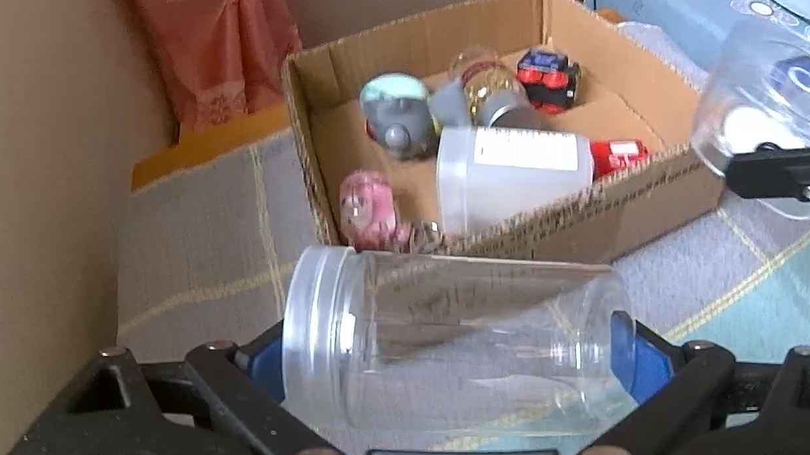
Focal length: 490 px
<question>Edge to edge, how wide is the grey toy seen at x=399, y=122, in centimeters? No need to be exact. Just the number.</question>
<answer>4</answer>
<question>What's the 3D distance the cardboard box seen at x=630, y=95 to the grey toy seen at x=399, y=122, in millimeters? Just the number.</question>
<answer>180</answer>
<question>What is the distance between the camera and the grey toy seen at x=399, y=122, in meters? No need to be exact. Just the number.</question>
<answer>0.32</answer>
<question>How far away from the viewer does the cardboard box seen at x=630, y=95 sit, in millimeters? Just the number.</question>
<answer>361</answer>
